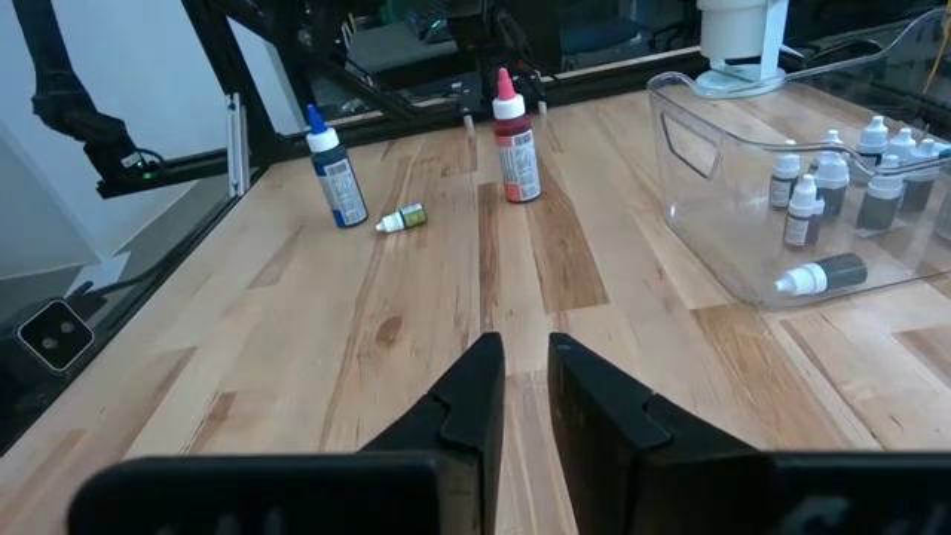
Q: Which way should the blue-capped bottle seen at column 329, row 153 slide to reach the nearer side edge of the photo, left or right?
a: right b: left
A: b
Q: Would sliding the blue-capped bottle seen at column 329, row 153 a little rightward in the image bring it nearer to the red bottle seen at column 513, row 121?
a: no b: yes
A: b
